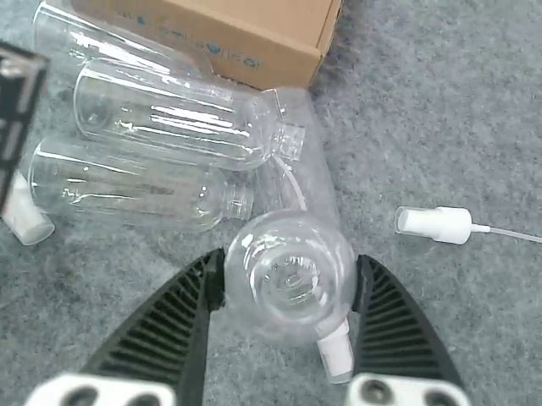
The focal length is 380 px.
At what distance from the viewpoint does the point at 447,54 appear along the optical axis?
0.966ft

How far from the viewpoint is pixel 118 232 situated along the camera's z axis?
0.731 feet

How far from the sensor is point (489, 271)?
0.252 m

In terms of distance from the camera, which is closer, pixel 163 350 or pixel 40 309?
pixel 163 350

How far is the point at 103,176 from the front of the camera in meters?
0.230

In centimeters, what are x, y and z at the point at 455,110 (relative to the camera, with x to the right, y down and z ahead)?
(13.0, -6.9, 28.2)

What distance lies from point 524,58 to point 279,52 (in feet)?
0.714

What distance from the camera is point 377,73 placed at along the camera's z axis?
28.0cm

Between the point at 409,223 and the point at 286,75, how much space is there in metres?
0.119

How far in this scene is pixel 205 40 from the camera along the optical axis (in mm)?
225

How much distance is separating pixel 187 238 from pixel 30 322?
9.2 cm

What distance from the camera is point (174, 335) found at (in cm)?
9.3

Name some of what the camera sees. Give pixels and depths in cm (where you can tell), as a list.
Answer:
- box (246, 35): 21.2 cm
- clear bottle (292, 283)

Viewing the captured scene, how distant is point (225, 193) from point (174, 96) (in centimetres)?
6.7

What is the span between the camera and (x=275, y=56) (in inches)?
8.66

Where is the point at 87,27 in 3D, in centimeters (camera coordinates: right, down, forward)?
(-11.9, -11.0, 23.8)

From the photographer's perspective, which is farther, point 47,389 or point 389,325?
point 389,325

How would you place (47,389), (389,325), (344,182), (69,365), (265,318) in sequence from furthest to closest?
(344,182), (69,365), (265,318), (389,325), (47,389)
